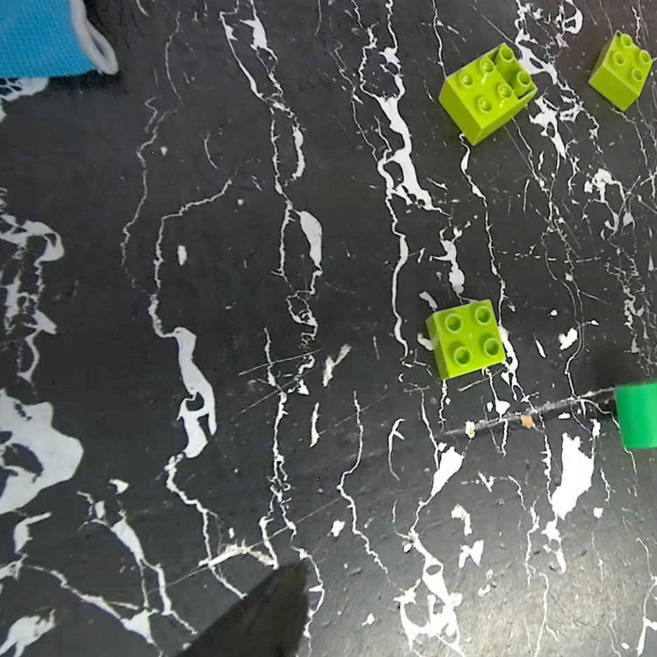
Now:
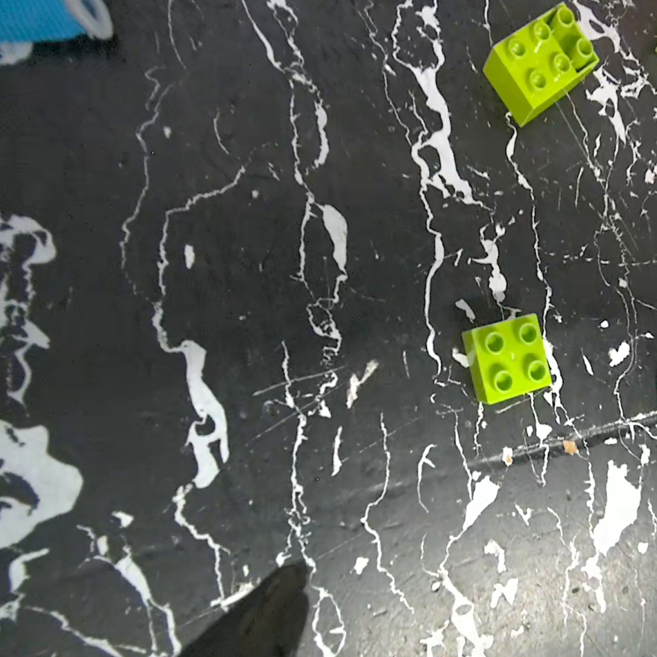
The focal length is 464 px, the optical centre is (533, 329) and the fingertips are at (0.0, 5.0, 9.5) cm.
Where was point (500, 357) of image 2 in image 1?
[459, 335]
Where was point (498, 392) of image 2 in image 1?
[458, 366]
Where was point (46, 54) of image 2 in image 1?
[60, 87]
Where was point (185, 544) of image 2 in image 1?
[176, 509]
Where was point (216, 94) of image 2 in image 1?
[206, 120]
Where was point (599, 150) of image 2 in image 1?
[543, 165]
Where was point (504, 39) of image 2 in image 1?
[455, 73]
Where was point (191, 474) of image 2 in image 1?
[181, 446]
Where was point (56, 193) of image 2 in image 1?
[66, 201]
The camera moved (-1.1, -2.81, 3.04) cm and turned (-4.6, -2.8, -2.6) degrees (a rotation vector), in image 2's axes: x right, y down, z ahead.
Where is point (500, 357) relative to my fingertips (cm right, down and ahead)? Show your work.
Match in image 1: (459, 335)
Lens distortion: small
Without the rotation = (459, 335) rotated by (4.6, 2.8, 2.6) degrees = (483, 295)
Disparity in y = 295 - 357 = -62 px
Pixels from centre = 295 - 329 = -34 px
Depth = (focal length * move down - pixels from centre * move ahead) / disparity = (464 * (-2.81) - (-34) * 3.04) / (-62) = (-1303.84 - (-103.36)) / (-62) = -1200.48 / (-62) = 19.4 cm
Right of the camera = (x - centre x) * depth / focal length = (500 - 533) * 19.4 / 464 = -1.4 cm
Down from the camera = (y - centre y) * depth / focal length = (357 - 329) * 19.4 / 464 = 1.2 cm
Offset = (right, down, depth) - fingertips = (-1.4, 1.2, 19.4) - (0.0, 5.0, 9.5) = (-1.4, -3.8, 9.9) cm
Between the fingers? no
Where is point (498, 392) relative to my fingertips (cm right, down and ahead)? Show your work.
Match in image 1: (458, 366)
Lens distortion: small
Without the rotation = (458, 366) rotated by (4.6, 2.8, 2.6) degrees = (481, 326)
Disparity in y = 326 - 392 = -66 px
Pixels from centre = 326 - 329 = -3 px
Depth = (focal length * move down - pixels from centre * move ahead) / disparity = (464 * (-2.81) - (-3) * 3.04) / (-66) = (-1303.84 - (-9.12)) / (-66) = -1294.72 / (-66) = 19.6 cm
Right of the camera: about -1.5 cm
Down from the camera: about 2.5 cm
Offset = (right, down, depth) - fingertips = (-1.5, 2.5, 19.6) - (0.0, 5.0, 9.5) = (-1.5, -2.5, 10.1) cm
Between the fingers? no
